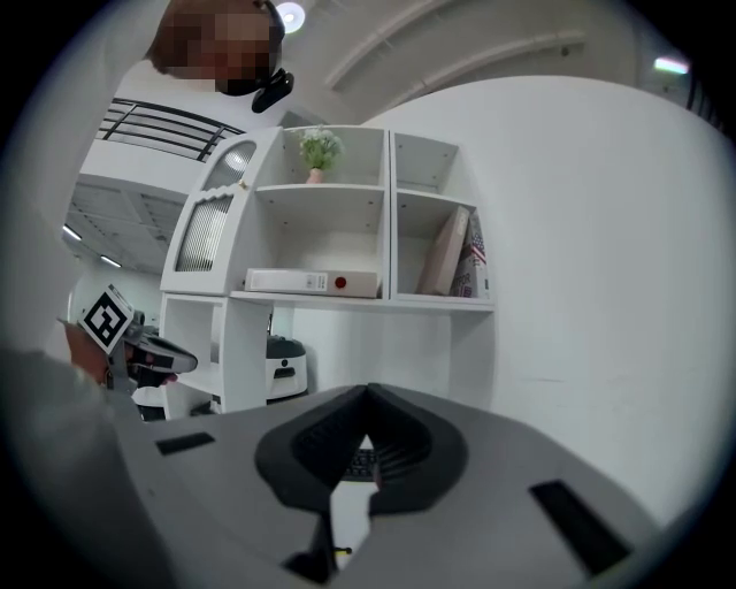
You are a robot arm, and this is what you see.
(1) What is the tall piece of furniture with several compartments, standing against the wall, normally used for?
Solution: Storing and displaying items
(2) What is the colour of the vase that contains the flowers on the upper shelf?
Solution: The vase is pink.
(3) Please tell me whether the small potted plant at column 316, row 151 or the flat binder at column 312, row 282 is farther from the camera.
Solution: The small potted plant
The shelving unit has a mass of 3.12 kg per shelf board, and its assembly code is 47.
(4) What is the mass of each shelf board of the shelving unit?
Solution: 3.12 kg
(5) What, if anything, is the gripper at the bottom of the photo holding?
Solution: Nothing apparent
